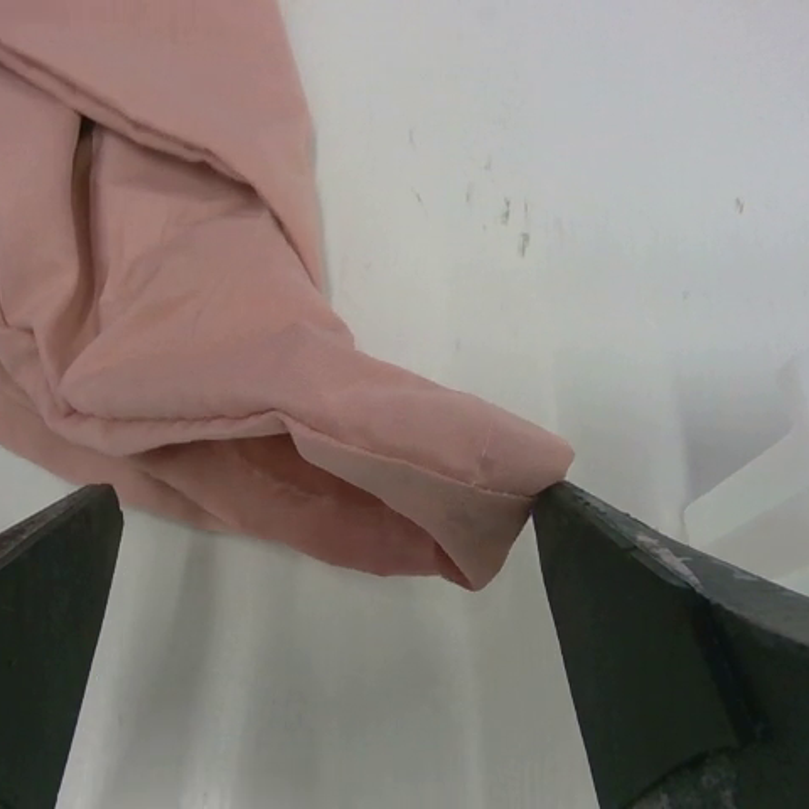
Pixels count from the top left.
I want to know how far the pink cloth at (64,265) is from the camera. approx. 22.0 centimeters
The pink cloth sideways from the fingers: how far? 8.0 centimeters left
